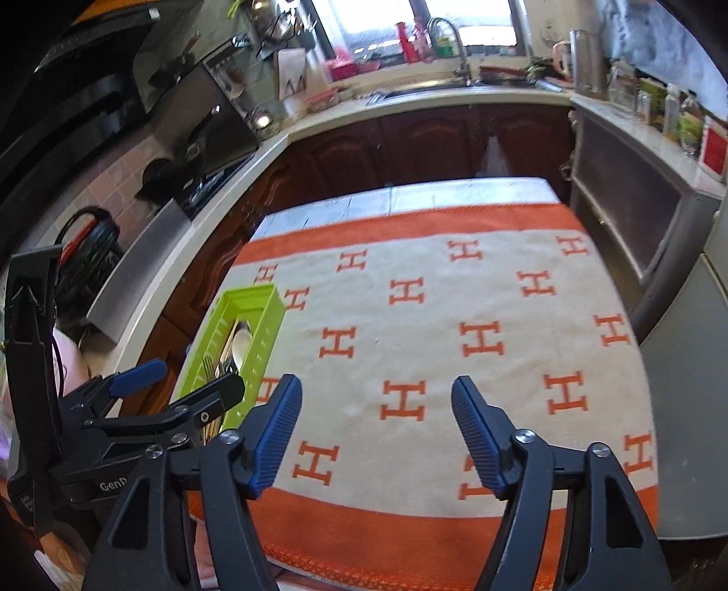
Query: Out of point column 269, row 313 and point column 245, row 161, which is closer in?
a: point column 245, row 161
b: point column 269, row 313
Result: b: point column 269, row 313
Query: Which is at a greater distance from the camera, point column 499, row 394 or point column 280, row 429?
a: point column 499, row 394
b: point column 280, row 429
Result: a: point column 499, row 394
Query: I'm trying to figure out if point column 533, row 146 or point column 518, row 94 is closer to the camera. Which?
a: point column 533, row 146
b: point column 518, row 94
Result: b: point column 518, row 94
Query: Report the depth value at point column 248, row 225.
a: 72.7 centimeters
b: 248.8 centimeters
c: 39.3 centimeters
d: 134.5 centimeters
Result: a: 72.7 centimeters
Query: Estimate how far point column 248, row 225 lies from point column 499, row 394 in the physical scene.
a: 76.3 centimeters
b: 41.6 centimeters
Result: a: 76.3 centimeters
Query: Kindly provide the distance between point column 280, row 429 and point column 269, row 313.
a: 16.0 centimeters
b: 58.1 centimeters
c: 30.5 centimeters
d: 8.4 centimeters
Result: c: 30.5 centimeters
